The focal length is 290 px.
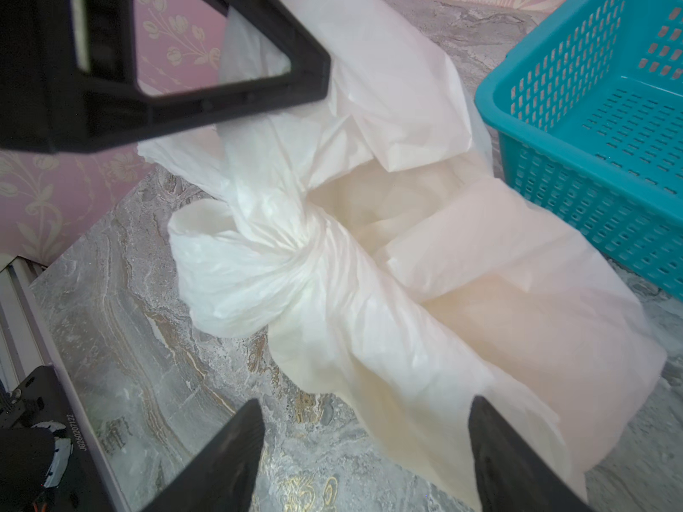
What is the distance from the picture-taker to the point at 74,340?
0.36 metres

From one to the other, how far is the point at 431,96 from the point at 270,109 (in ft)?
0.23

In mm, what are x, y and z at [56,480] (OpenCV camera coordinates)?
(-252, 186, 277)

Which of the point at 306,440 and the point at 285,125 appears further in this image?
the point at 306,440

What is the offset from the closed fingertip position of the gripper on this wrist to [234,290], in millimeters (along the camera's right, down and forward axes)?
(-49, -37, 20)

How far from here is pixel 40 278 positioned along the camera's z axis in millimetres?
427

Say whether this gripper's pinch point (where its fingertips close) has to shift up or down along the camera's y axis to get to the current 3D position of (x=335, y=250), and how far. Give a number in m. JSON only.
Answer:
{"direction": "up", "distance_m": 0.051}

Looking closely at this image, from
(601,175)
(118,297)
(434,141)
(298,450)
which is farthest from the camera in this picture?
(118,297)

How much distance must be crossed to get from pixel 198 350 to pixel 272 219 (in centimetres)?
25.2

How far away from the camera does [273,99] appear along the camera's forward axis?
0.312 feet

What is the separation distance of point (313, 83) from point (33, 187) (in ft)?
1.78

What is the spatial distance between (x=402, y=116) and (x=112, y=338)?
0.39 metres

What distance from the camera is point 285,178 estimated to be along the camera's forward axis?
0.11 m

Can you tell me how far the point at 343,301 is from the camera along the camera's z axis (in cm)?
10.9

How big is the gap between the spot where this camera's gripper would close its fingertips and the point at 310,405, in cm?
17.3

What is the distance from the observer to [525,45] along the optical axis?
8.91 inches

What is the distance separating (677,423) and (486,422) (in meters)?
0.22

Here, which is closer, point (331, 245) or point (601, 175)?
point (331, 245)

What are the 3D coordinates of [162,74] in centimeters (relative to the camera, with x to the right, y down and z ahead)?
(-29.8, -28.6, 50.1)

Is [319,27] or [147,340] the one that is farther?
[147,340]

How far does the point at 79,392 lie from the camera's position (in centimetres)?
32.7

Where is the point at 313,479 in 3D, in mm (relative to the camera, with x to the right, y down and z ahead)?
(-20, 161, 227)

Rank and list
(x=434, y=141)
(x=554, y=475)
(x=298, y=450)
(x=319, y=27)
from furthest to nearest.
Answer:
1. (x=298, y=450)
2. (x=434, y=141)
3. (x=319, y=27)
4. (x=554, y=475)

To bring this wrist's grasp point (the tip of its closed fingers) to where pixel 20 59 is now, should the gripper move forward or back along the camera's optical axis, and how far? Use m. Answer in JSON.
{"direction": "back", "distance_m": 0.035}

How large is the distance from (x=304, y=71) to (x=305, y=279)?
0.224 ft

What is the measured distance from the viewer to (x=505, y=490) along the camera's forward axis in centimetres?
7.2

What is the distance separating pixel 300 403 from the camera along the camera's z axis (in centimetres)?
25.3
